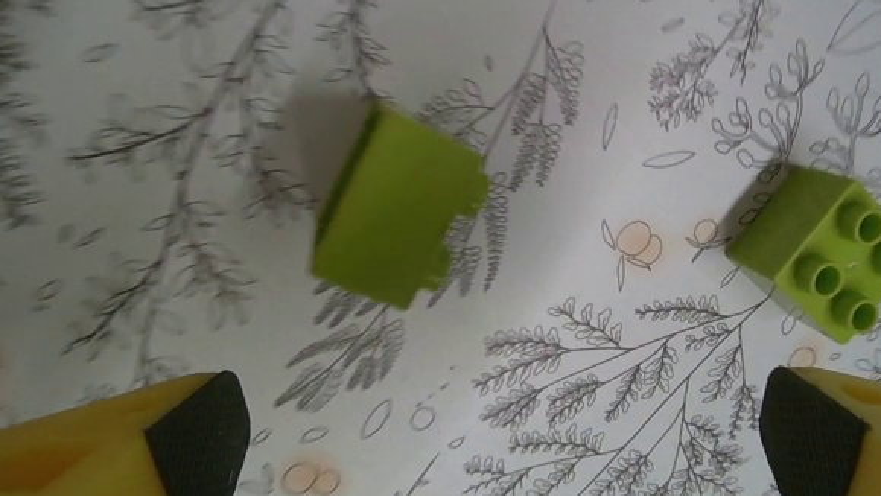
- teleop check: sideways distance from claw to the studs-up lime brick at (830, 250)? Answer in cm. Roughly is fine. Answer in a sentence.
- The lateral offset of the studs-up lime brick at (830, 250) from the gripper fingertips is 8 cm to the right.
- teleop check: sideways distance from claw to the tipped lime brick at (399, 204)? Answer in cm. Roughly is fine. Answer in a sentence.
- For the fingers to line up with the tipped lime brick at (399, 204), the hand should shift 2 cm to the left.
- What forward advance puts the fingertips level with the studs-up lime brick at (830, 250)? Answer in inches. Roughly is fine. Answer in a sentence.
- Along the tool axis, the studs-up lime brick at (830, 250) sits beyond the tool tip by 2 in.
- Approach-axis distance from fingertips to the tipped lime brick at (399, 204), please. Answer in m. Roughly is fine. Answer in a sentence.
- The approach depth from the fingertips to the tipped lime brick at (399, 204) is about 0.02 m.
